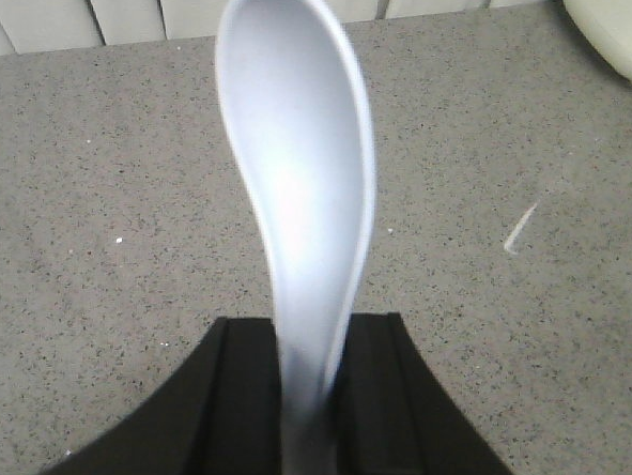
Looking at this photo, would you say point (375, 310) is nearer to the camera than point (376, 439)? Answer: No.
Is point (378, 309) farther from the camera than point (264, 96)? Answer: Yes.
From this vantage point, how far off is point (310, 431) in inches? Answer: 4.0 inches.
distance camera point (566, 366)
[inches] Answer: 15.2 inches.
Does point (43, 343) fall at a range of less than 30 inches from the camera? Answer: Yes.
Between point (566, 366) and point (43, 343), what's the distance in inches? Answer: 14.5 inches.
